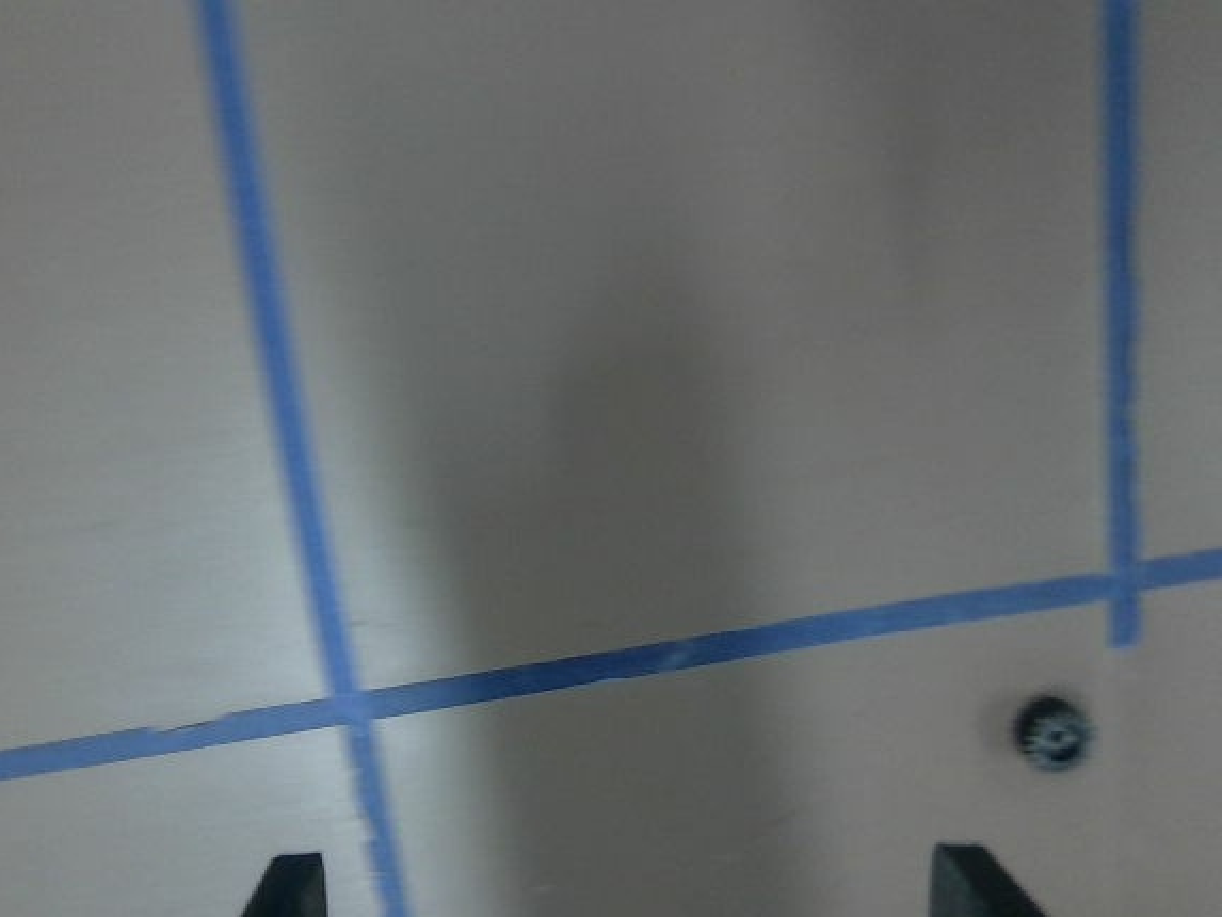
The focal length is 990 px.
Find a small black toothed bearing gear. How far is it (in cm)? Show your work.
Position in the image: (1054, 734)
Opposite edges: (1017, 717), (1085, 751)
Apparent size = √((1085 - 1017)² + (751 - 717)²) = 76 px
True size ≈ 2.5 cm
Depth = focal length × true size / apparent size = 990 × 2.5 / 76 = 32.6 cm
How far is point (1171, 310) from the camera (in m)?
0.287
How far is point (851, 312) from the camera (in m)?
0.288
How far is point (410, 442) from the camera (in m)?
0.297
